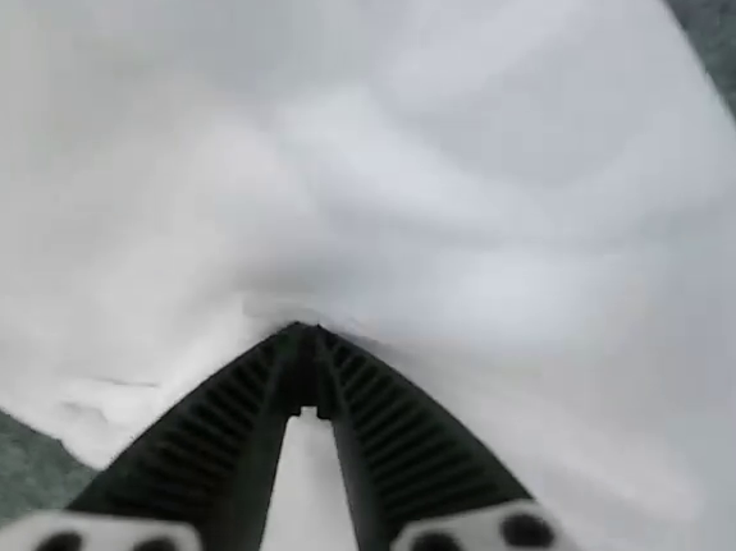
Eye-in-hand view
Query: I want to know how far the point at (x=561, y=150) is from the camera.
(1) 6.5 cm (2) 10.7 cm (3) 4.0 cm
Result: 2
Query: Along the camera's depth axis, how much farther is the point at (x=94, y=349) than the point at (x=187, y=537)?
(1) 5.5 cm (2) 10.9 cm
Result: 1
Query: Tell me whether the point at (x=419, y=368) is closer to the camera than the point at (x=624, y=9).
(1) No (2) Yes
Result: 1
